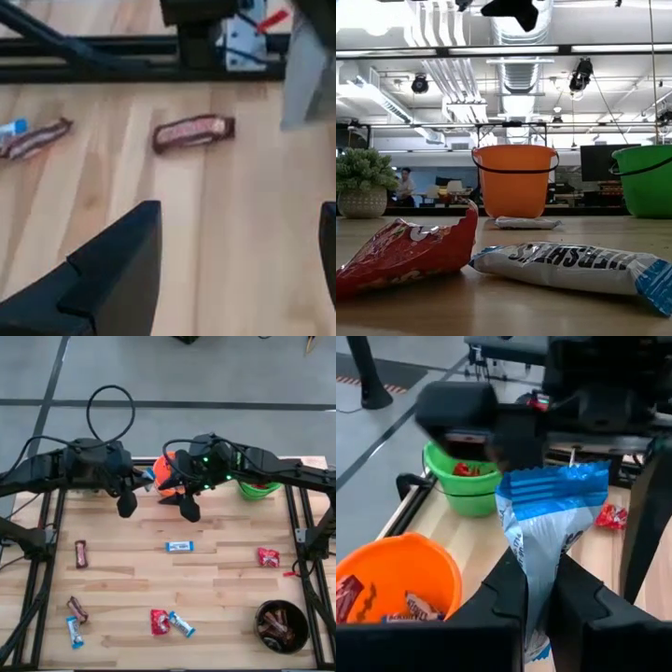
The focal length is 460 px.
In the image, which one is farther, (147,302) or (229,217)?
(229,217)

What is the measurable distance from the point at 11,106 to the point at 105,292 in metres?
0.587

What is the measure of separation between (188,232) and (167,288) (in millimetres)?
61

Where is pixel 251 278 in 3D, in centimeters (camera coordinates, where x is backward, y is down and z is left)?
(-43.6, 10.5, -8.0)

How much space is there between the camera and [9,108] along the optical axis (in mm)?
613

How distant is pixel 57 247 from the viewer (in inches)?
19.11

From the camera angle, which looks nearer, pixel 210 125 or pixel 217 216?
pixel 217 216

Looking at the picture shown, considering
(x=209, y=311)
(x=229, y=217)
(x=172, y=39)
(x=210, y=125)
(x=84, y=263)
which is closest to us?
(x=84, y=263)

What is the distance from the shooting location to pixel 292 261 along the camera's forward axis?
43.9cm

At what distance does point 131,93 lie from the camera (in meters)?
0.599

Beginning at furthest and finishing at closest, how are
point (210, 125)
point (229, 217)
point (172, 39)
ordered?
point (172, 39) → point (210, 125) → point (229, 217)

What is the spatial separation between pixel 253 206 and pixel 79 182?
0.195 meters

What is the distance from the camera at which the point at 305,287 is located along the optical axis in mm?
424

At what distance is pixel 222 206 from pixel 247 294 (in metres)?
0.097

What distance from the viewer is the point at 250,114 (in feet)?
1.812

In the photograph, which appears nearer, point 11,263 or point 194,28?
point 11,263

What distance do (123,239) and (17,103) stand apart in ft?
1.869

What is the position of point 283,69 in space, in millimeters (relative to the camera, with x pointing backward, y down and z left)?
(-565, -124, -145)

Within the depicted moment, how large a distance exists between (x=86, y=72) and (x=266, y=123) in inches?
9.62

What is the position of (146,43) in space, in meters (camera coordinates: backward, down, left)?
(-0.628, -0.171, 0.029)

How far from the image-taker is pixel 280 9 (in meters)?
0.656

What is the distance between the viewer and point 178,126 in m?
0.530

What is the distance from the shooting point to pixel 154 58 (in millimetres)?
621
